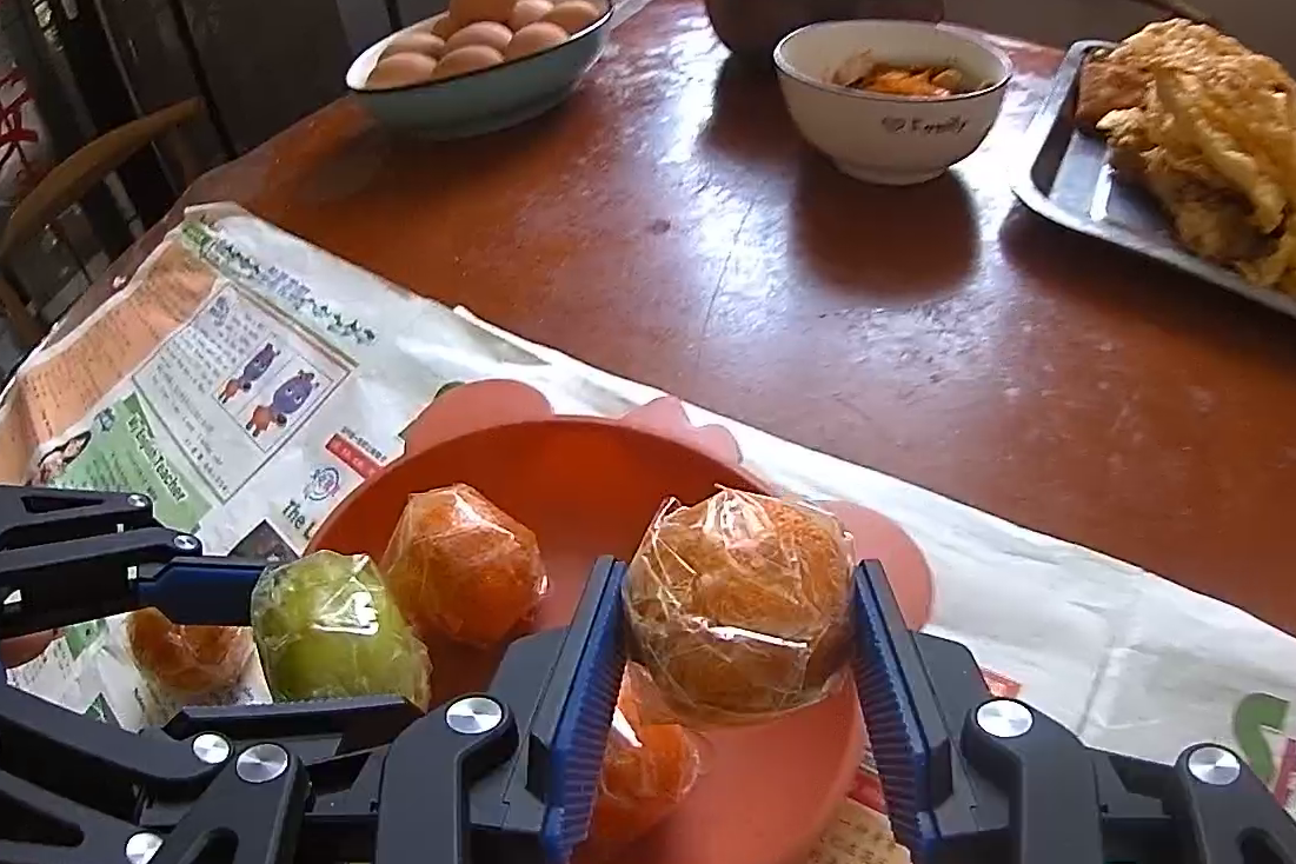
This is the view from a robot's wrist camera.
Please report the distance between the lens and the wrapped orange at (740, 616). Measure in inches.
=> 4.0
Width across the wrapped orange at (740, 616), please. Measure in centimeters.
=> 3.4
